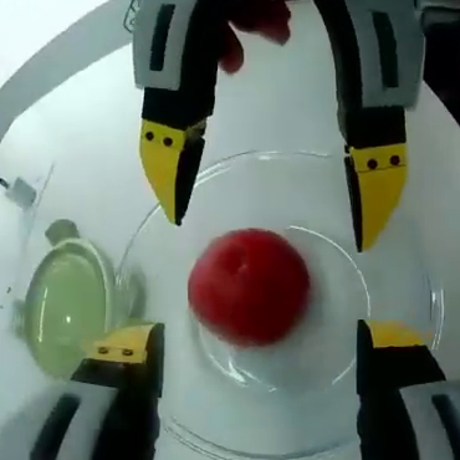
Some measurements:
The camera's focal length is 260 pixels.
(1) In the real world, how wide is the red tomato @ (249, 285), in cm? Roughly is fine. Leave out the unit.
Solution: 6
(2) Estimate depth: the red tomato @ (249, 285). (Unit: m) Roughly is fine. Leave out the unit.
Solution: 0.12
